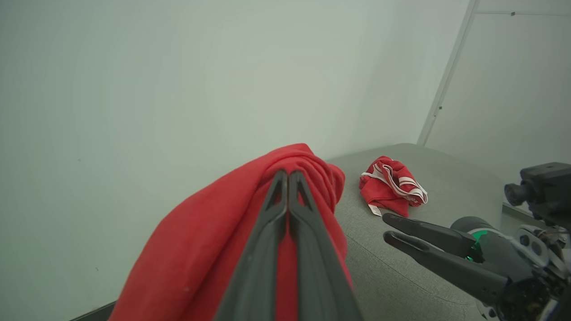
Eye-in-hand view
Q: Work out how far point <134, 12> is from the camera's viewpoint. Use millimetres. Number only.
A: 350
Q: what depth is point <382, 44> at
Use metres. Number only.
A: 0.810
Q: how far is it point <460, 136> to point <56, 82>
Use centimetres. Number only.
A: 154.9
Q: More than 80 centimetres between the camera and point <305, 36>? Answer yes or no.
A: no
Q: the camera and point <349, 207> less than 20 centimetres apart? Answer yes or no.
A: no
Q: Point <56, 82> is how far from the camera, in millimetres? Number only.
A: 318
